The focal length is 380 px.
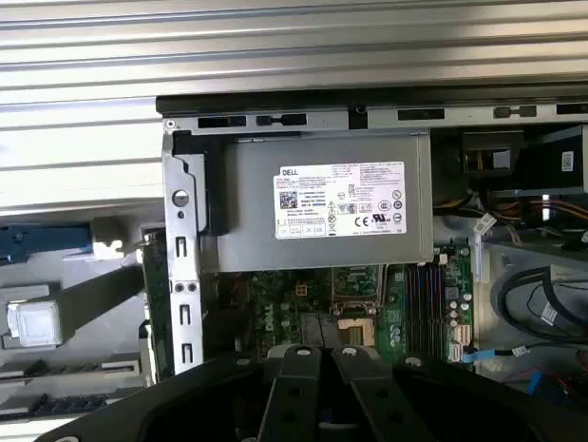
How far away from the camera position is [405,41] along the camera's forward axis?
0.370m

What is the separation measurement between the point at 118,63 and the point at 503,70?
38.2cm

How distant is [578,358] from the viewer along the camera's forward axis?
0.377m

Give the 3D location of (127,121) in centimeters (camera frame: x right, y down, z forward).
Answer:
(-16.6, -9.9, 37.2)

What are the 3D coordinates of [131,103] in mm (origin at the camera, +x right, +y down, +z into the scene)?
(-162, -117, 372)

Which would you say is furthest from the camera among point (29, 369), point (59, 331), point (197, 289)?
point (29, 369)

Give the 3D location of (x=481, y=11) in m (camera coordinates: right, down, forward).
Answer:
(0.184, -0.206, 0.368)

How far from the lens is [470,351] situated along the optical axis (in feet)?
1.181

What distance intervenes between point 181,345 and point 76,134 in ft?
0.900

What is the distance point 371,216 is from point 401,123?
5.6 centimetres

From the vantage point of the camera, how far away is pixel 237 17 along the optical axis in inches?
14.50

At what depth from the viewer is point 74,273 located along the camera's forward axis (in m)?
0.370

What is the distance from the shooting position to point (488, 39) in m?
0.369

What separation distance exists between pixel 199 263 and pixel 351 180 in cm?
10.0

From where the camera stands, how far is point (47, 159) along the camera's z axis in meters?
0.373

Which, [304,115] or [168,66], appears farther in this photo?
[168,66]

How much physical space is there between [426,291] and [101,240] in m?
0.311

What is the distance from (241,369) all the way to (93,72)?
1.225 feet

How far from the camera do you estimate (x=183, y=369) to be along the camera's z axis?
0.208 m

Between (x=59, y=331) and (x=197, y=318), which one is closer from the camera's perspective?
(x=197, y=318)

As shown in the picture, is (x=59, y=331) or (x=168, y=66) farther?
(x=168, y=66)

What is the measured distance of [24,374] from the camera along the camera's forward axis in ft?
1.160

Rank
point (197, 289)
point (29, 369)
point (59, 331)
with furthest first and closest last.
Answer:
point (29, 369), point (59, 331), point (197, 289)
